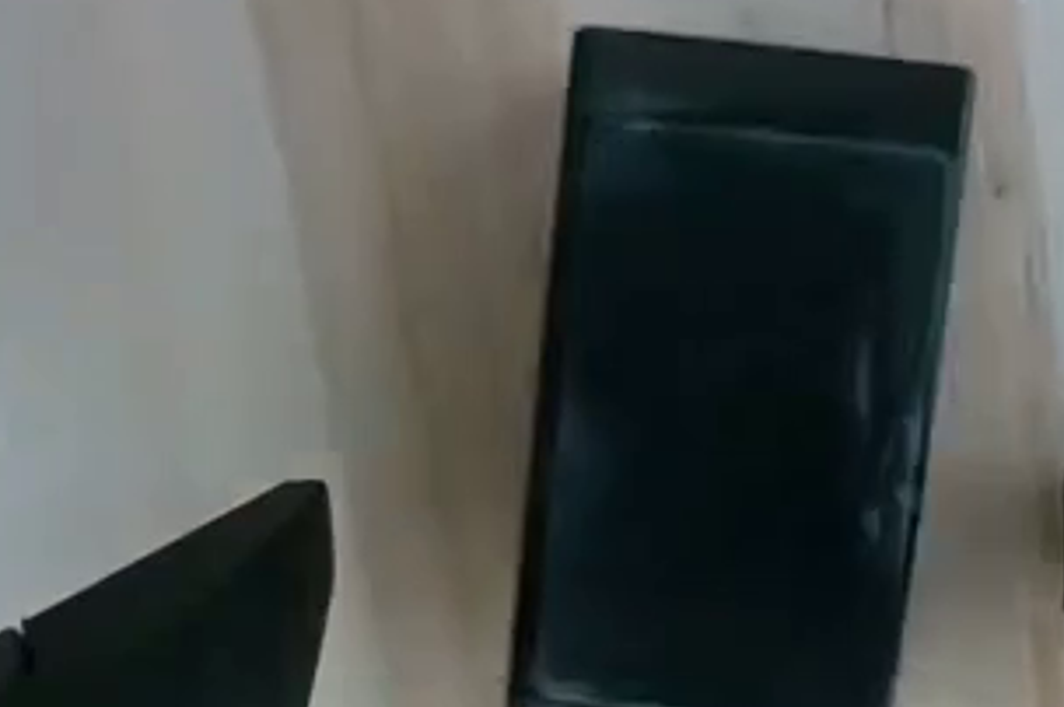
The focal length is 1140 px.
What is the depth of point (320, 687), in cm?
11.9
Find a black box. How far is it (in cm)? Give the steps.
Location: (736, 390)
Edge pixels: (539, 375), (932, 418)
Span in pixels = √((932 - 539)² + (418 - 375)²) = 395 px
True span ≈ 3.3 cm
Depth = focal length × true span / span in pixels = 1140 × 3.3 / 395 = 9.5 cm
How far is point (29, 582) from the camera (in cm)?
12.2
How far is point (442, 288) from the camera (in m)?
0.12
